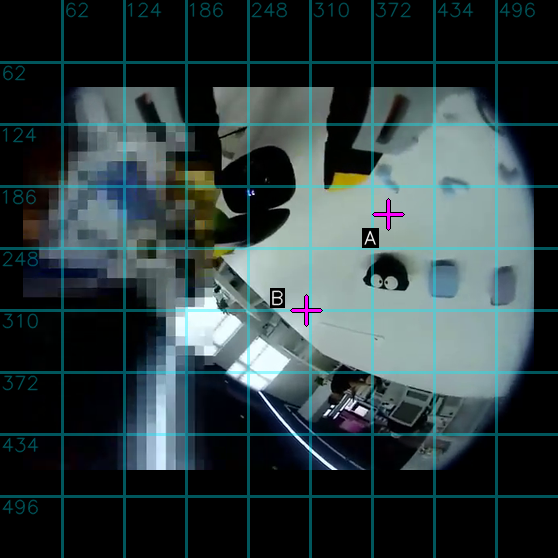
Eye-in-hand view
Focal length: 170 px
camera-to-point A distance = 169mm
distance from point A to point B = 528mm
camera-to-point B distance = 656mm
